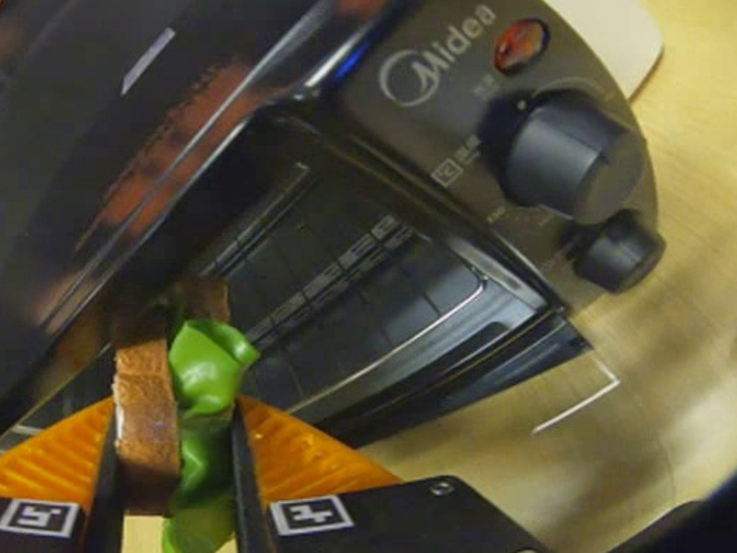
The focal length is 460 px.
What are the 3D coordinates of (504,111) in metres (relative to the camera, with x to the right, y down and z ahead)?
(0.033, -0.038, 0.093)

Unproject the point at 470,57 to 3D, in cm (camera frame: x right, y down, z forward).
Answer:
(2.4, -4.6, 8.1)

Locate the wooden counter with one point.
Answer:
[732, 182]

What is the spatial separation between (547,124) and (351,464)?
0.304 ft

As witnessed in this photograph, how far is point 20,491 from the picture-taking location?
2.56 inches

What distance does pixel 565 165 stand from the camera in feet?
0.296

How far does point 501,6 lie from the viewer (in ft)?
0.249

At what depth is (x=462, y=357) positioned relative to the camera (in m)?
0.213

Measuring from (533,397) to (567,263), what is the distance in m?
0.087

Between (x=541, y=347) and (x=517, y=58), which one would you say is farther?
(x=541, y=347)

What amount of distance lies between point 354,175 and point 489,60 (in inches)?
1.58

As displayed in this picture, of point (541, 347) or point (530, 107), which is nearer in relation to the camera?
point (530, 107)

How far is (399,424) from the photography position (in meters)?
0.233

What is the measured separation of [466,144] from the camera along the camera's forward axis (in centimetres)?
9.5

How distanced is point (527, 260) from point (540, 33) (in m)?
0.075

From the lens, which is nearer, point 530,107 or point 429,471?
point 530,107

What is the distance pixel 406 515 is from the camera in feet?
0.249

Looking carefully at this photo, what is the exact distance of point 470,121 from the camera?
92mm
